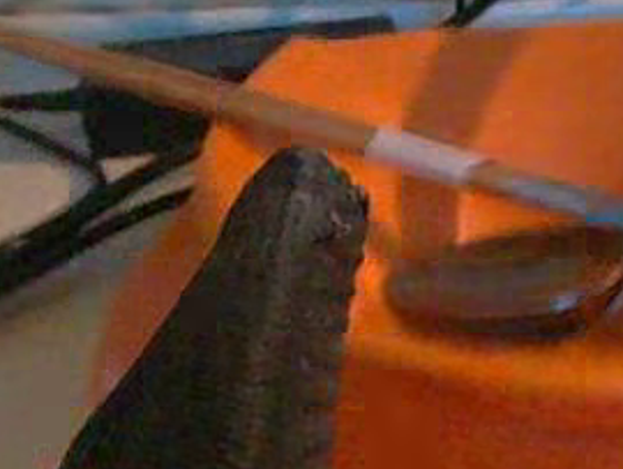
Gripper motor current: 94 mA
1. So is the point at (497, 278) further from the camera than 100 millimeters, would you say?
yes
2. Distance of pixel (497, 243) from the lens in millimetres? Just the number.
258
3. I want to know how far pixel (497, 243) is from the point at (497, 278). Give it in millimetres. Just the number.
17
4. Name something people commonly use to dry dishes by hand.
a tea towel
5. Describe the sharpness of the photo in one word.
Blurry
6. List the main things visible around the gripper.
wooden stick, orange object, black cables, shiny oval object
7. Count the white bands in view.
There is one white band.
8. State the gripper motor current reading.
94 mA
